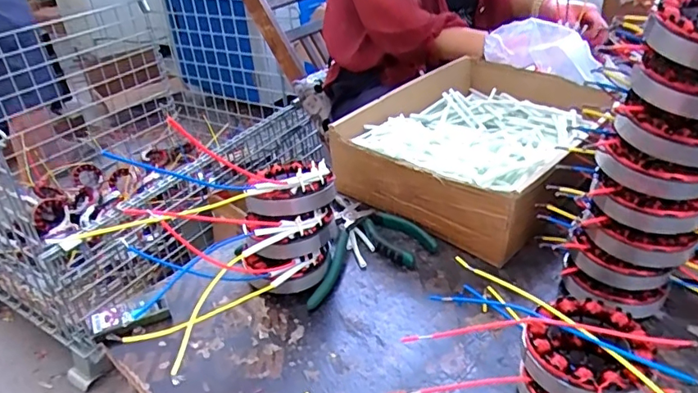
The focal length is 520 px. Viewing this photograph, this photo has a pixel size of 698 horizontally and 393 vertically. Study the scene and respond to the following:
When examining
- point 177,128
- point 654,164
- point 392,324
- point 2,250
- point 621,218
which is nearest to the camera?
point 654,164

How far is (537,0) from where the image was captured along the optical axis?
101.0 cm

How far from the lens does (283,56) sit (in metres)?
1.185

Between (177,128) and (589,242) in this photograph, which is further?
(177,128)

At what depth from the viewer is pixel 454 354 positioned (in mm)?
440

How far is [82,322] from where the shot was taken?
102.3cm

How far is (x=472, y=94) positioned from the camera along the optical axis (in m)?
0.768

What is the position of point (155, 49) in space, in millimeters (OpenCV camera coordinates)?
(-627, -476, 1683)

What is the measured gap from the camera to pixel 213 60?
1.543 metres

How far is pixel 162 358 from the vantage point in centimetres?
44.7

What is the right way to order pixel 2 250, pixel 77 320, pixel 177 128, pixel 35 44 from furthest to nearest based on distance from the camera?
pixel 177 128, pixel 35 44, pixel 2 250, pixel 77 320

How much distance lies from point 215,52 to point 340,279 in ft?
3.806

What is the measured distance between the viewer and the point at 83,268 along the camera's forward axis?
38.93 inches

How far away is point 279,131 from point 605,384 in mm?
1125

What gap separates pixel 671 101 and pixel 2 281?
1364 mm

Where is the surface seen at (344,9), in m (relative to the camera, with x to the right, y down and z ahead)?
(-0.009, -0.377, 1.046)

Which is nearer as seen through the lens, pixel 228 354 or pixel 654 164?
pixel 654 164

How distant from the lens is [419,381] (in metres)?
0.417

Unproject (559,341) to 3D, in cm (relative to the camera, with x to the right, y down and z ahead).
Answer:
(16.4, 11.3, 40.5)

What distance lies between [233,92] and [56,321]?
778 millimetres

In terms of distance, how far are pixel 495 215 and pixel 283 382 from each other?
24.4cm

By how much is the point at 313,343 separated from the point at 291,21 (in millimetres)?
1030

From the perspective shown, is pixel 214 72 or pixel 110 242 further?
pixel 214 72
